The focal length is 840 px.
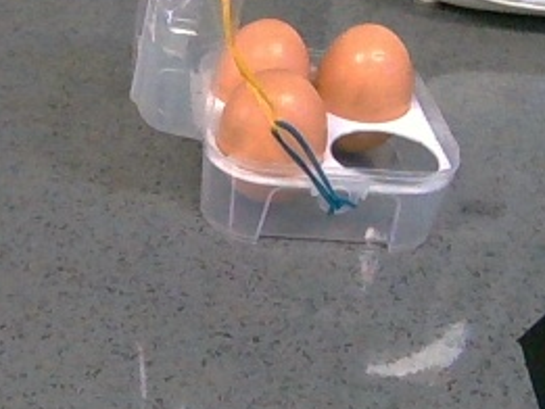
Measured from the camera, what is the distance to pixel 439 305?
1.075 ft

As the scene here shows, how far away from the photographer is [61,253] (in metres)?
0.31

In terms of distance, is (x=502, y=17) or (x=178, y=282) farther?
(x=502, y=17)

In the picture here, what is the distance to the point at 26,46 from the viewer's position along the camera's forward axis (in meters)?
0.45

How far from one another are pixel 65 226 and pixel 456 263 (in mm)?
155

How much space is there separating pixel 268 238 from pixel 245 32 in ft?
0.29

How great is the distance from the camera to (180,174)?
0.37 m

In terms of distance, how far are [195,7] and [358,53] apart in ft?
0.32

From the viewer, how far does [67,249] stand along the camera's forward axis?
316 millimetres

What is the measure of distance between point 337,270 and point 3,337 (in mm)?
130

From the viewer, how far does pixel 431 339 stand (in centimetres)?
31.2

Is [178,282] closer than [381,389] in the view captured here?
No

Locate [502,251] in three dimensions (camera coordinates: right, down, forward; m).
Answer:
(0.091, 0.018, 0.363)

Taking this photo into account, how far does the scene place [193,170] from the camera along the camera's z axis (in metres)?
0.37

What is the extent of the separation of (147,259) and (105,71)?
0.509ft

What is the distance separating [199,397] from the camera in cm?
27.0

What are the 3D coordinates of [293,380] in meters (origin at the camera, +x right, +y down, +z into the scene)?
(0.006, 0.057, 0.284)

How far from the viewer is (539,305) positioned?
33.9 centimetres

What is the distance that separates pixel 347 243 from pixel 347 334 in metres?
0.05

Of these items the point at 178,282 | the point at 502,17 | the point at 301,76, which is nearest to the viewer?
the point at 178,282

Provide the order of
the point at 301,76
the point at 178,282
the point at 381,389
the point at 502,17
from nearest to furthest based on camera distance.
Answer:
the point at 381,389 < the point at 178,282 < the point at 301,76 < the point at 502,17

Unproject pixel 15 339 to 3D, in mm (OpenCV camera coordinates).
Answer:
(-86, 46, 274)

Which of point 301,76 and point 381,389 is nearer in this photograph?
point 381,389
